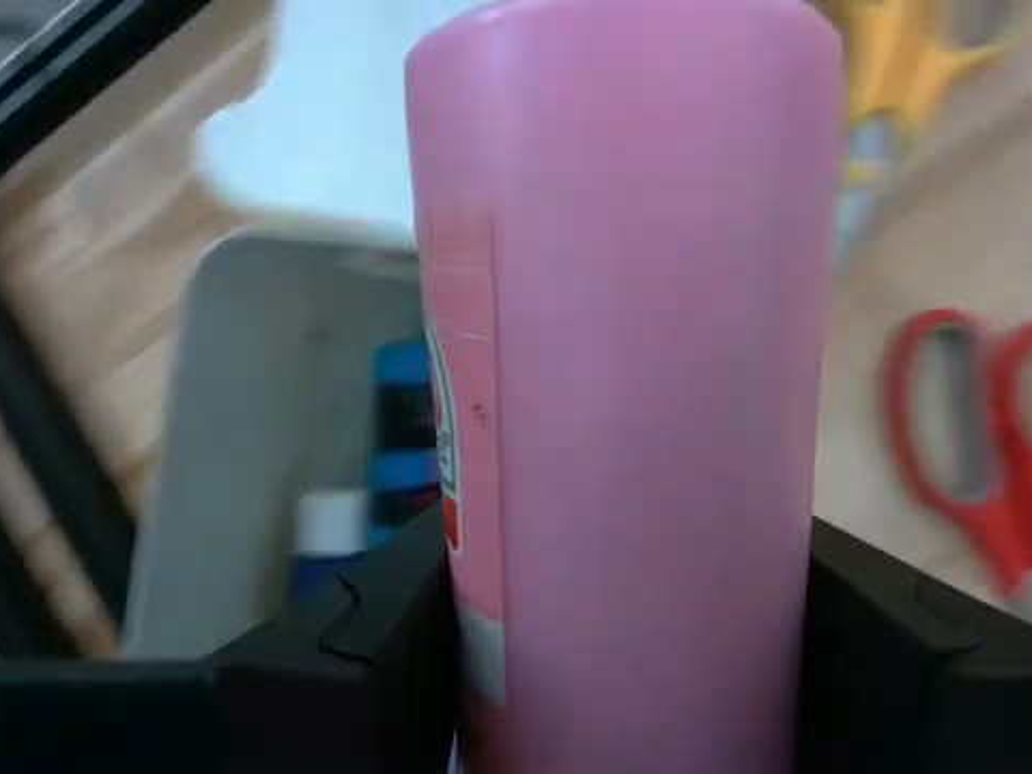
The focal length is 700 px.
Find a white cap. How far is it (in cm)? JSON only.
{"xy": [332, 512], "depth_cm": 24.2}
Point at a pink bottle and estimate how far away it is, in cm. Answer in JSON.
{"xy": [628, 119], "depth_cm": 5.8}
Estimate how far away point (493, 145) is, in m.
0.061
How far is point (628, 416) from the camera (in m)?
0.063
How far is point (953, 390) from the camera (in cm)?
24.1
